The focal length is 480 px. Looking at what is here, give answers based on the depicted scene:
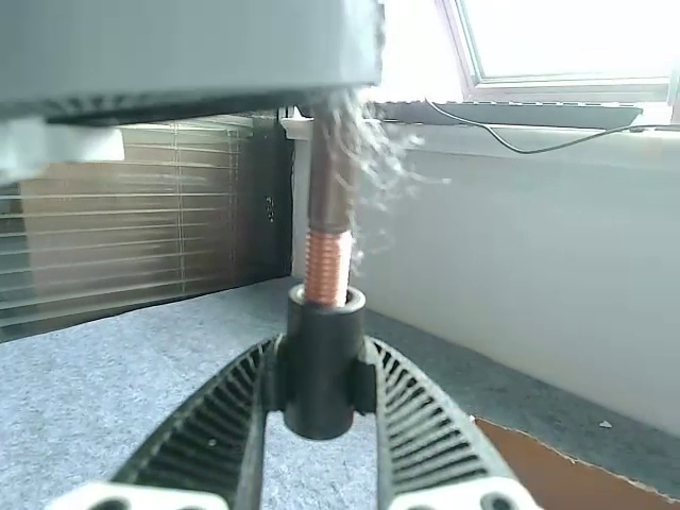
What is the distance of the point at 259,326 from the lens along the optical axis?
64.4cm

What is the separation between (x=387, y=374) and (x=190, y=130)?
0.67 meters

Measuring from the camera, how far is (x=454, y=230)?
0.58 meters

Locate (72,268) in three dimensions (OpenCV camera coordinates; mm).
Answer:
(-369, 17, 635)

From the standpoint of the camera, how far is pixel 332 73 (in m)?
0.09

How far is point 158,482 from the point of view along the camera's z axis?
7.6cm

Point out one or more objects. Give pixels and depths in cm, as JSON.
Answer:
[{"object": "short black cylindrical sleeve", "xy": [320, 362], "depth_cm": 11.3}]

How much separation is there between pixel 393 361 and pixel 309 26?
74 mm

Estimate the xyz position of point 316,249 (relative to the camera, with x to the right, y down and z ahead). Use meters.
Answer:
(-0.008, -0.001, 0.109)

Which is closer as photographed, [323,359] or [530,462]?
[323,359]

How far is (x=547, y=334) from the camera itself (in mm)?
516

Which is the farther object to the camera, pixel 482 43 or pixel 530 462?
pixel 482 43

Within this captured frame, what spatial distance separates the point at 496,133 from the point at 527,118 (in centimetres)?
3.2

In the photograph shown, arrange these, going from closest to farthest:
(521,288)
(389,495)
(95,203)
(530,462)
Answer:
(389,495), (530,462), (521,288), (95,203)

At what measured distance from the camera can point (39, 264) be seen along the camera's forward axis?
0.61 meters

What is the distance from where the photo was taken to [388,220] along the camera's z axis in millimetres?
660

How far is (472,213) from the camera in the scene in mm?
559

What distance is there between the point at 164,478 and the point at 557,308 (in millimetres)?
492
